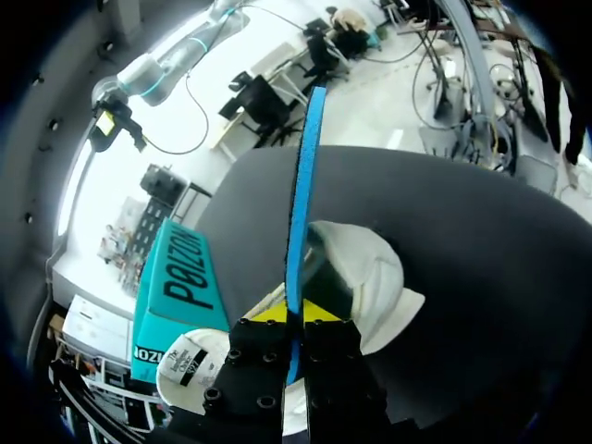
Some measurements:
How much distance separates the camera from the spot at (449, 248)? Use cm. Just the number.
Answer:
14.8
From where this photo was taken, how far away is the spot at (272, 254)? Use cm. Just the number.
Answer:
32.7
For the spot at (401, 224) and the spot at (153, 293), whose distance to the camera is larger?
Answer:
spot at (153, 293)
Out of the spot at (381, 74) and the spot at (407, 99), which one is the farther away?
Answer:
spot at (381, 74)
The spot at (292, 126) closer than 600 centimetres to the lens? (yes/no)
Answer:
yes
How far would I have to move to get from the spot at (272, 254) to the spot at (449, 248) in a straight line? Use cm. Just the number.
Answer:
26.2
